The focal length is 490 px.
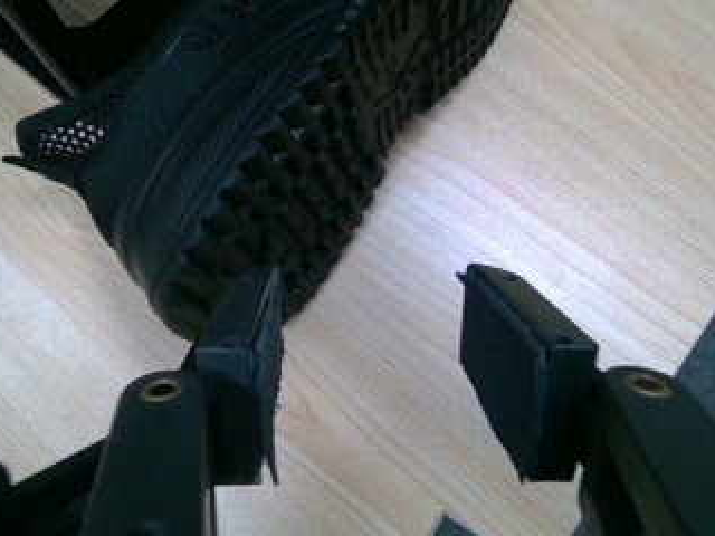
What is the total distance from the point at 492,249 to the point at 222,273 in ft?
0.40

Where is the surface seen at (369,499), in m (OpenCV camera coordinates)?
(0.005, 0.088, 0.185)

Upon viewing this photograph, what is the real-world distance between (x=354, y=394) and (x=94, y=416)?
0.10 m

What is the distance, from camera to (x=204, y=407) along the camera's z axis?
64 millimetres

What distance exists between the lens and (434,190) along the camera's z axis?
220 mm

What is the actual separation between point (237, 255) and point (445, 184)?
0.12 m

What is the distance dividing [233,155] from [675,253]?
19.4 cm

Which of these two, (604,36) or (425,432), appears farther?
(604,36)

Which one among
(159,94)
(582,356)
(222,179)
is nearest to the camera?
(582,356)

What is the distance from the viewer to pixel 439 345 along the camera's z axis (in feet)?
0.66

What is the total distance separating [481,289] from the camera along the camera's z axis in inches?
3.74

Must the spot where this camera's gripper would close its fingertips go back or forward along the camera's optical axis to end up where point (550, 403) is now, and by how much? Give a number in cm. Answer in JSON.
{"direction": "back", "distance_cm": 3.9}

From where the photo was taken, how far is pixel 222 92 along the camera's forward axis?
0.453 feet

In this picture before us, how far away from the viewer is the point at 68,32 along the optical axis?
0.608 ft

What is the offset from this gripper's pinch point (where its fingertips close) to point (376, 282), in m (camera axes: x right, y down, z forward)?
(0.005, -0.002, 0.095)

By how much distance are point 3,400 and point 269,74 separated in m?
0.17

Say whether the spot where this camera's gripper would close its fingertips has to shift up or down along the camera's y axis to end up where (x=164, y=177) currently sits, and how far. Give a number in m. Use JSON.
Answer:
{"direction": "up", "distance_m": 0.034}

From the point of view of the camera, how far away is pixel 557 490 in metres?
0.19

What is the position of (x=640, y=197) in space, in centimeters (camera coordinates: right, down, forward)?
(12.6, -3.2, 22.4)

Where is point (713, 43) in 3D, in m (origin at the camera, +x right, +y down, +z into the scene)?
(0.175, -0.110, 0.247)

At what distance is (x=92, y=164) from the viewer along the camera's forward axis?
17.1 cm

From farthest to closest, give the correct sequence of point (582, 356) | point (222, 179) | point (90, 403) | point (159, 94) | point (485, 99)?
1. point (485, 99)
2. point (90, 403)
3. point (159, 94)
4. point (222, 179)
5. point (582, 356)

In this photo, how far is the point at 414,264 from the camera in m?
0.21

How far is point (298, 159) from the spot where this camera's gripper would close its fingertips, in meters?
0.06

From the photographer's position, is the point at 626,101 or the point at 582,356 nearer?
the point at 582,356

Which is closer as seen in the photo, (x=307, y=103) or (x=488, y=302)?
(x=488, y=302)

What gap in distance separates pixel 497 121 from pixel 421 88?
0.161 feet
